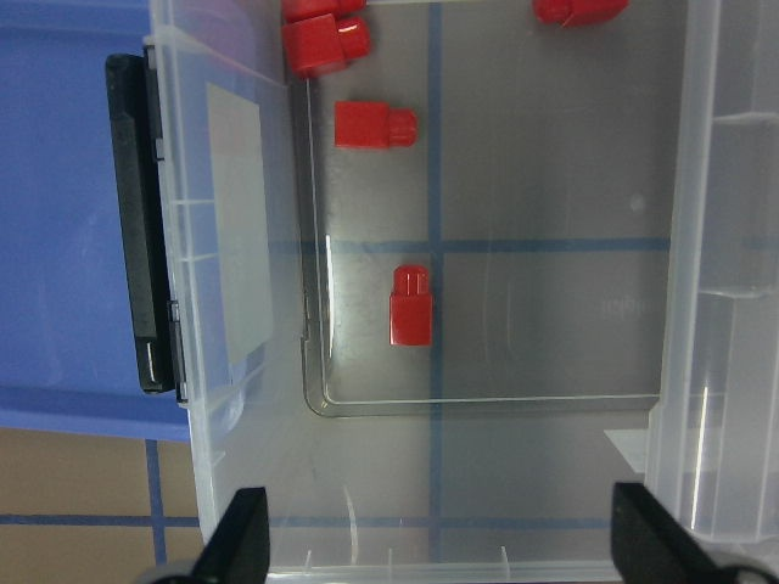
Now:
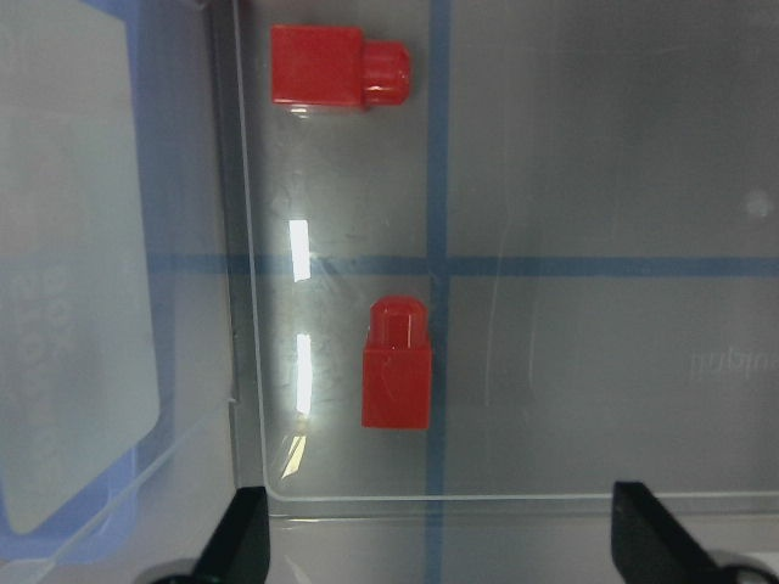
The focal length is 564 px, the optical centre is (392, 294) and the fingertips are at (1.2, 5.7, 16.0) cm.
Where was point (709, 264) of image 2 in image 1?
[609, 242]
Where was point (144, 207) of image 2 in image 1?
[266, 211]
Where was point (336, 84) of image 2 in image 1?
[373, 135]
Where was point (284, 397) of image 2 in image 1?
[337, 333]
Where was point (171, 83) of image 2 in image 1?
[275, 136]
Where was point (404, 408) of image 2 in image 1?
[416, 331]
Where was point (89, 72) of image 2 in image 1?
[247, 134]
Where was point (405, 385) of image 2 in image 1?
[416, 317]
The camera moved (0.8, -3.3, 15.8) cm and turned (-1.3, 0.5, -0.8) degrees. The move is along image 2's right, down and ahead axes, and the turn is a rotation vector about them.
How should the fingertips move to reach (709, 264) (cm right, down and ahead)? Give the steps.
Same point in image 1: (609, 242)
Lens distortion: small
Corrected for the turn = (609, 242) rotated by (1.3, -0.5, 0.8) degrees = (605, 232)
Parallax in x = 605 - 709 = -104 px
Pixels from centre = 605 - 392 = 213 px
Depth = (focal length * move right - pixels from centre * move ahead) / parallax = (564 * 0.8 - 213 * 15.8) / (-104) = (451.2 - 3365.4) / (-104) = -2914.2 / (-104) = 28.0 cm
Right of the camera = (x - centre x) * depth / focal length = (709 - 392) * 28.0 / 564 = 15.7 cm
Down from the camera = (y - centre y) * depth / focal length = (264 - 294) * 28.0 / 564 = -1.5 cm
From the fingertips = (right, down, depth) - fingertips = (15.7, -1.5, 28.0) - (1.2, 5.7, 16.0) = (14.5, -7.2, 12.0) cm
Is that point where the fingertips would close? no
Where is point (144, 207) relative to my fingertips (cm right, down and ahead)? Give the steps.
Same point in image 1: (266, 211)
Lens distortion: small
Corrected for the turn = (266, 211) rotated by (1.3, -0.5, 0.8) degrees = (262, 196)
Parallax in x = 262 - 144 = 118 px
Pixels from centre = 262 - 392 = -130 px
Depth = (focal length * move right - pixels from centre * move ahead) / parallax = (564 * 0.8 - (-130) * 15.8) / 118 = (451.2 - (-2054)) / 118 = 2505.2 / 118 = 21.2 cm
Right of the camera = (x - centre x) * depth / focal length = (144 - 392) * 21.2 / 564 = -9.3 cm
Down from the camera = (y - centre y) * depth / focal length = (207 - 294) * 21.2 / 564 = -3.3 cm
From the fingertips = (right, down, depth) - fingertips = (-9.3, -3.3, 21.2) - (1.2, 5.7, 16.0) = (-10.5, -9.0, 5.2) cm
Is that point where the fingertips would close? no
